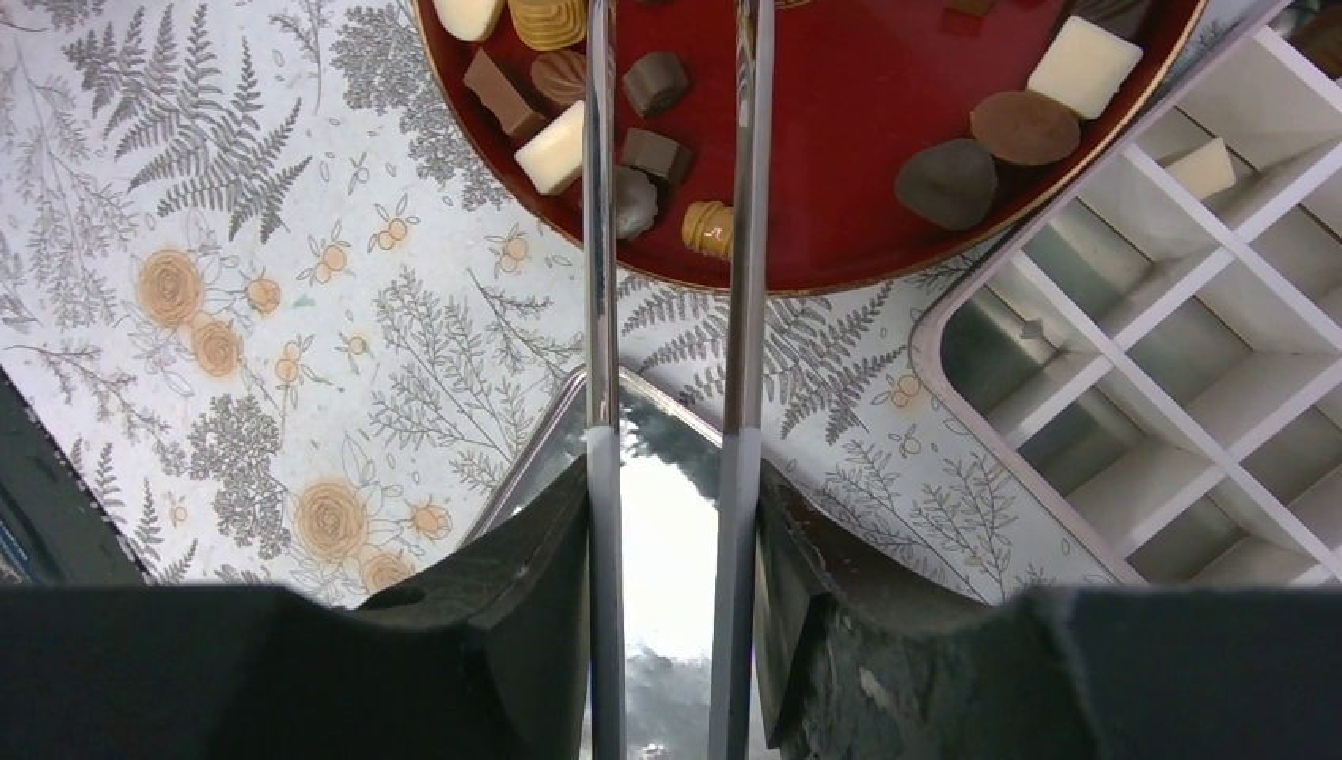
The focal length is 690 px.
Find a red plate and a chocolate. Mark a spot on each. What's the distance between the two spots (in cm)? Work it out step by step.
Red plate: at (891, 64), depth ≈ 26.3 cm
Chocolate: at (654, 78), depth ≈ 25.9 cm
Difference in the image plane ≈ 9.2 cm
Depth difference = 26.3 - 25.9 = 0.4 cm
Total distance = √(difference in the image plane² + depth difference²) = √(9.2² + 0.4²) = 9.2 cm
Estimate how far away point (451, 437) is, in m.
0.317
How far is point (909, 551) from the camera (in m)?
0.277
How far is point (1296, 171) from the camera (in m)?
0.204
